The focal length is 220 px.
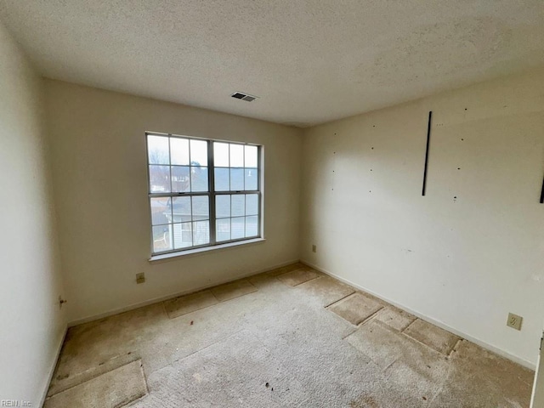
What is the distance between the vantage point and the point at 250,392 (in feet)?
4.76

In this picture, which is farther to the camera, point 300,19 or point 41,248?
point 41,248

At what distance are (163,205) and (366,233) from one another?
2496mm

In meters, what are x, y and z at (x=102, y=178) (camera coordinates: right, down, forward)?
(-1.64, -0.24, 2.09)

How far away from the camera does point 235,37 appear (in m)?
1.30

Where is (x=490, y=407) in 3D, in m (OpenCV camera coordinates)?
(1.39, 1.29, 1.38)

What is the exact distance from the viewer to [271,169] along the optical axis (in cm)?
326

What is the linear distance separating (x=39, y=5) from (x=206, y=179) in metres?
1.88

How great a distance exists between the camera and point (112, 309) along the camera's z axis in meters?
2.23

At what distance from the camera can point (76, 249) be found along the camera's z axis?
6.66ft

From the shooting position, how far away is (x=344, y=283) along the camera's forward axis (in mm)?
2998

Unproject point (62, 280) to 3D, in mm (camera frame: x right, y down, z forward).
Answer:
(-1912, 694, 1976)

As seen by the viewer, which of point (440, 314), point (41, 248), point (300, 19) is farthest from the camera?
point (440, 314)

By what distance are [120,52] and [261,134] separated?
1845 mm

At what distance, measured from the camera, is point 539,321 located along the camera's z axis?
5.30 feet

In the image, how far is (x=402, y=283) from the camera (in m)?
2.41

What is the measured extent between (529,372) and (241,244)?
2.84 metres

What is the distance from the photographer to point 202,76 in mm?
1782

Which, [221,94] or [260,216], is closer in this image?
[221,94]

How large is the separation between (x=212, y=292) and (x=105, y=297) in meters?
1.08

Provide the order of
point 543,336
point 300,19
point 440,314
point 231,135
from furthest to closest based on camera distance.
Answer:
point 231,135
point 440,314
point 300,19
point 543,336

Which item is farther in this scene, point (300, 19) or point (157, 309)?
point (157, 309)

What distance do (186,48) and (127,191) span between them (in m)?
1.52
